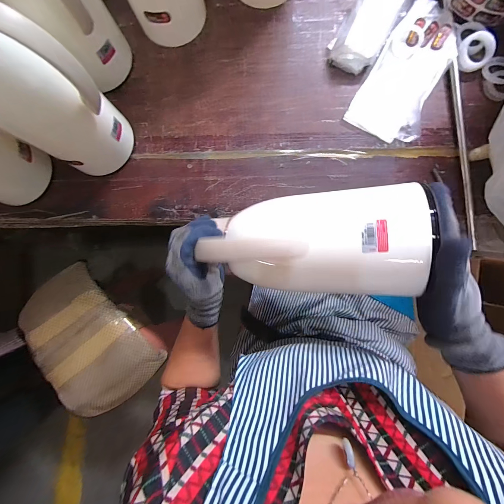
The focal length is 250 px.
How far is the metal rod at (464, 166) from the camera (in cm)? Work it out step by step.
Edges: (452, 61), (473, 250)
Real size ≈ 35.9 cm
Apparent size = √((473 - 452)² + (250 - 61)²) = 190 px
Depth = focal length × real size / apparent size = 250 × 35.9 / 190 = 47.2 cm
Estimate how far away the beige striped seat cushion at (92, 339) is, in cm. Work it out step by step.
Edges: (36, 290), (133, 395)
Real size ≈ 39.8 cm
Apparent size = √((133 - 36)² + (395 - 290)²) = 143 px
Depth = focal length × real size / apparent size = 250 × 39.8 / 143 = 69.6 cm
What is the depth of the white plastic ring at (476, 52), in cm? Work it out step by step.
Edges: (476, 31), (476, 71)
Real size ≈ 7.4 cm
Apparent size = 71 - 31 = 40 px
Depth = focal length × real size / apparent size = 250 × 7.4 / 40 = 46.2 cm
